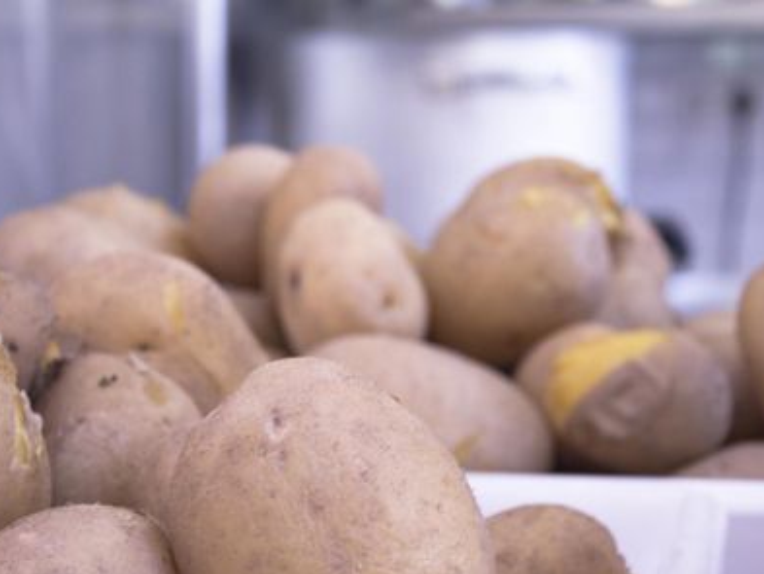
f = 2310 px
<question>Which of the spot at pixel (x=341, y=543) and the potato at (x=451, y=399) is the camera farther from? Answer in JSON.</question>
<answer>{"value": "potato at (x=451, y=399)"}</answer>
<question>Which of the spot at pixel (x=636, y=255) and the spot at pixel (x=243, y=358) is the camera farther from? Answer in JSON.</question>
<answer>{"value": "spot at pixel (x=636, y=255)"}</answer>
<question>Not the pixel distance, the real one: how far is the spot at pixel (x=265, y=193) from the spot at pixel (x=243, y=358)? Answer in millimetres. Answer in JSON.</question>
<answer>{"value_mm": 199}</answer>
